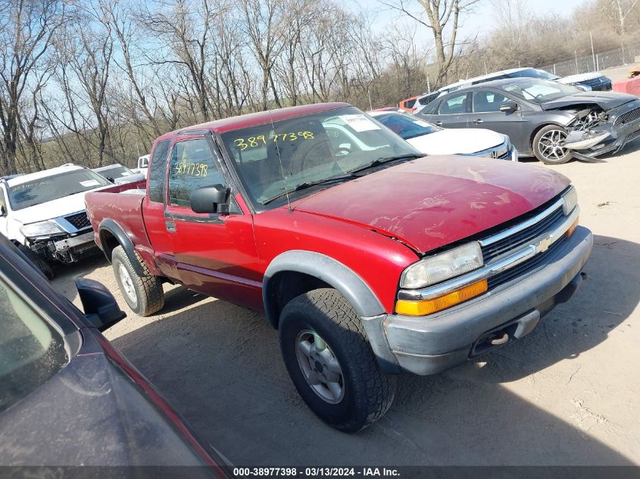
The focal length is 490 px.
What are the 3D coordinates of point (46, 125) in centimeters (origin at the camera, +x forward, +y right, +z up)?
(2878, -1598, 668)

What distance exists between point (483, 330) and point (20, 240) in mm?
7981

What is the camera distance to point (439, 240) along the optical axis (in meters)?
2.46

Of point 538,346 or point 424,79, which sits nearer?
point 538,346

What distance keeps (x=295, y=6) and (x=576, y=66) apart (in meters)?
19.4

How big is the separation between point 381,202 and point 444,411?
4.36 feet

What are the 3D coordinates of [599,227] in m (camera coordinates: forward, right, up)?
(5.28, 3.00, 0.13)

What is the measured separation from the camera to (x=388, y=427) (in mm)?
2943

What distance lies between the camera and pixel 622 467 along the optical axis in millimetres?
2344

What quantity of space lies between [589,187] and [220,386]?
18.7ft

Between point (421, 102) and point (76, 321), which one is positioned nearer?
point (76, 321)

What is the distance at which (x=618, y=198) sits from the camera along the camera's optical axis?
19.9ft

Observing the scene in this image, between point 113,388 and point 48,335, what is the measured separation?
17.3 inches

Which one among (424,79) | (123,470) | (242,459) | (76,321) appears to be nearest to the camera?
(123,470)

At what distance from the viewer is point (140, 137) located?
3086 centimetres

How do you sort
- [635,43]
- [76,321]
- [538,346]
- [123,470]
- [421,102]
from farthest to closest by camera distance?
1. [635,43]
2. [421,102]
3. [538,346]
4. [76,321]
5. [123,470]

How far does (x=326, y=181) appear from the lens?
3.44 meters

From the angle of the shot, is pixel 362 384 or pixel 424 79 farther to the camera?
pixel 424 79

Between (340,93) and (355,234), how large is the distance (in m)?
32.5

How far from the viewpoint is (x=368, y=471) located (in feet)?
8.63

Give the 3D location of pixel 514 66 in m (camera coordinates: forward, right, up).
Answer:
(38.91, 15.38, 13.70)

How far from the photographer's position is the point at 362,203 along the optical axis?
290cm

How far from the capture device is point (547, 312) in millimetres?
2885
